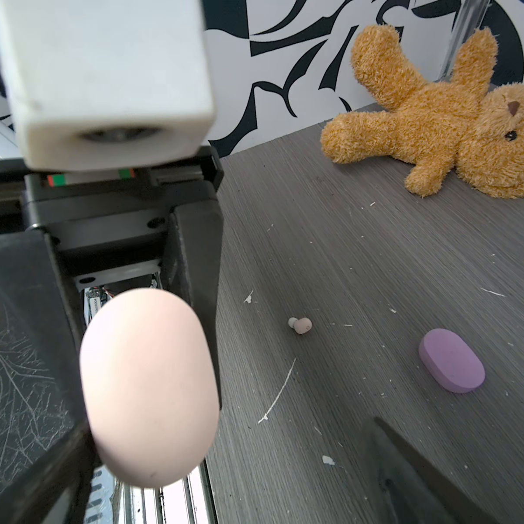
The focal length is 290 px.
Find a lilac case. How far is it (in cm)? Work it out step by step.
Pixel: (451, 360)
Edges: (433, 376), (468, 346)
Size in pixels = √((468 - 433)² + (376 - 346)²) = 46 px
True size ≈ 4.6 cm
Distance = focal length × true size / size in pixels = 290 × 4.6 / 46 = 29.0 cm
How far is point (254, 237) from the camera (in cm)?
46.6
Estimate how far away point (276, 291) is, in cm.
40.2
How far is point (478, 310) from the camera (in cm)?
34.1
